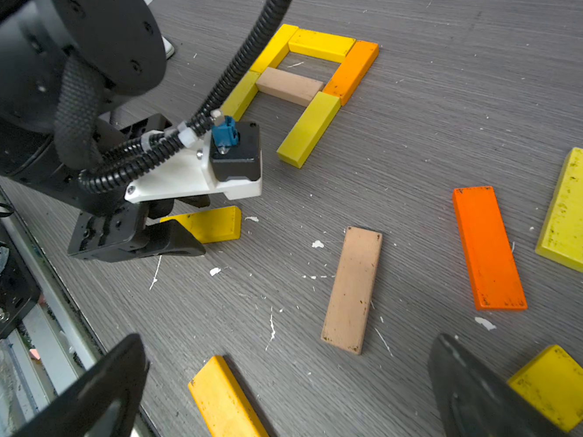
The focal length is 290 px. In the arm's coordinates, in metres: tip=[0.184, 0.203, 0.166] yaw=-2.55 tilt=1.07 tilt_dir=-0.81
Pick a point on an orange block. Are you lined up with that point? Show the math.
Orange block: pixel (493, 272)
Spot straight below the gripper: (358, 369)
Offset right in the picture ≈ 0.103 m
Offset up in the picture ≈ 0.053 m
Picture right, in the arm's axes = (cos(yaw), sin(yaw)) = (cos(-2.55), sin(-2.55)) = (-0.830, -0.558)
Picture up, in the arm's axes = (-sin(yaw), cos(yaw)) = (0.558, -0.830)
Move = offset right × picture right + offset up × picture up = 0.103 × (-0.830, -0.558) + 0.053 × (0.558, -0.830) = (-0.056, -0.101) m
Target = tip + move = (0.184, 0.203) + (-0.056, -0.101) = (0.128, 0.102) m
Distance to move = √((-0.056)² + (-0.101)²) = 0.115 m
Lined up (within 0.02 m)? 0.115 ≥ 0.02, so no
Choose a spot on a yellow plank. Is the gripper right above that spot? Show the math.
Yellow plank: pixel (230, 418)
Spot straight below the gripper: (358, 369)
Offset right in the picture ≈ -0.094 m
Offset up in the picture ≈ -0.029 m
Picture right, in the arm's axes = (cos(yaw), sin(yaw)) = (cos(-2.55), sin(-2.55)) = (-0.830, -0.558)
Picture up, in the arm's axes = (-sin(yaw), cos(yaw)) = (0.558, -0.830)
Move = offset right × picture right + offset up × picture up = -0.094 × (-0.830, -0.558) + (-0.029) × (0.558, -0.830) = (0.062, 0.077) m
Target = tip + move = (0.184, 0.203) + (0.062, 0.077) = (0.246, 0.280) m
Distance to move = √(0.062² + 0.077²) = 0.099 m
Lined up (within 0.02 m)? 0.099 ≥ 0.02, so no
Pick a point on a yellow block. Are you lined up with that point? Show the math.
Yellow block: pixel (574, 222)
Spot straight below the gripper: (358, 369)
Offset right in the picture ≈ 0.165 m
Offset up in the picture ≈ 0.083 m
Picture right, in the arm's axes = (cos(yaw), sin(yaw)) = (cos(-2.55), sin(-2.55)) = (-0.830, -0.558)
Picture up, in the arm's axes = (-sin(yaw), cos(yaw)) = (0.558, -0.830)
Move = offset right × picture right + offset up × picture up = 0.165 × (-0.830, -0.558) + 0.083 × (0.558, -0.830) = (-0.091, -0.161) m
Target = tip + move = (0.184, 0.203) + (-0.091, -0.161) = (0.093, 0.042) m
Distance to move = √((-0.091)² + (-0.161)²) = 0.185 m
Lined up (within 0.02 m)? 0.185 ≥ 0.02, so no
